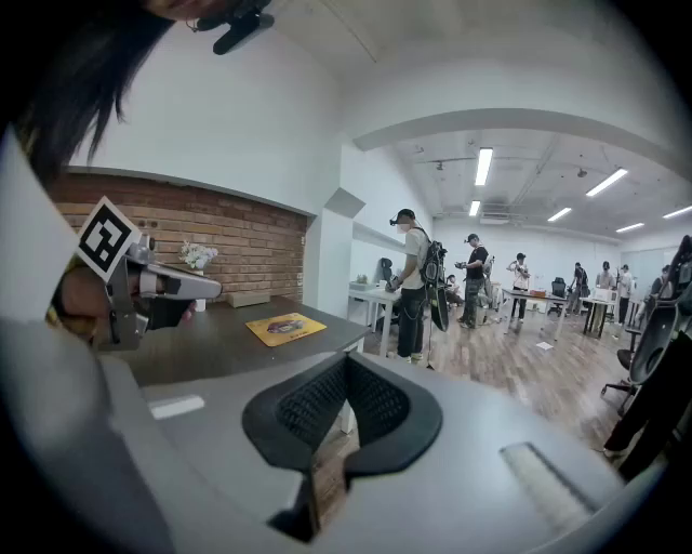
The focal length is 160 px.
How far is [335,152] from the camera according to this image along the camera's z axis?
1.133m

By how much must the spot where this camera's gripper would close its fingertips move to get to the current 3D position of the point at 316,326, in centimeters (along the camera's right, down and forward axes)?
(-15.5, 18.8, 62.4)

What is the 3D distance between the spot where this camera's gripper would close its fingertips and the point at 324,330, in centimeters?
63.9

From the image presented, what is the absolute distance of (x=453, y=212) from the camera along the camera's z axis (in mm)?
4590

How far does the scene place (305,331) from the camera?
66.5cm

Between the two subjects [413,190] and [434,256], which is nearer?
[434,256]

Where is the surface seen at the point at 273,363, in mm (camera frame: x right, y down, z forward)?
(-235, 267, 429)

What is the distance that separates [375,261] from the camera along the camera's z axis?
8.270 feet

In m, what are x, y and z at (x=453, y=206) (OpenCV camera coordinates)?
(3.198, -2.132, 4.407)

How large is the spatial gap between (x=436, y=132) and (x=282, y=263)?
1603 mm

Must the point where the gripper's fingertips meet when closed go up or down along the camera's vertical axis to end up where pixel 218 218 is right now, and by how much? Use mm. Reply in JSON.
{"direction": "up", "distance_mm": 389}

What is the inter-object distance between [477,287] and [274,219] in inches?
127.86

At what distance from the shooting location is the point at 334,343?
59.7 centimetres

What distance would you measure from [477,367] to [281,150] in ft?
8.919

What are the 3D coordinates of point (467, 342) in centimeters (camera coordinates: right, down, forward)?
(174.4, 102.1, 204.3)

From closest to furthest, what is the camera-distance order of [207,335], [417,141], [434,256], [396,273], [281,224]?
[207,335], [281,224], [434,256], [417,141], [396,273]

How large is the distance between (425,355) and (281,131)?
2572 mm

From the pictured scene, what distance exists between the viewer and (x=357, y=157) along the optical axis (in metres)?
1.266

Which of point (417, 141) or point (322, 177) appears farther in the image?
point (417, 141)

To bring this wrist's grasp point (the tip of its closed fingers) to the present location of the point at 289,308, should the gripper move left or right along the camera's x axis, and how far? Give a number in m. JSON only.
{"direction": "left", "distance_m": 0.362}

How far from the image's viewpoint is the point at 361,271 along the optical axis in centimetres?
222.1

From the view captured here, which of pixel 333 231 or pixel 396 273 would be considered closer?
pixel 333 231

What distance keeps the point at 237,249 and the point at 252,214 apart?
25.3cm

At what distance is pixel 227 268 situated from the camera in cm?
87.7

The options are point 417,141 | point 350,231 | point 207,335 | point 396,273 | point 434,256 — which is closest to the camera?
point 207,335

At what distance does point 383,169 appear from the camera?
83.99 inches

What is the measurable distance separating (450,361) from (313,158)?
97.50 inches
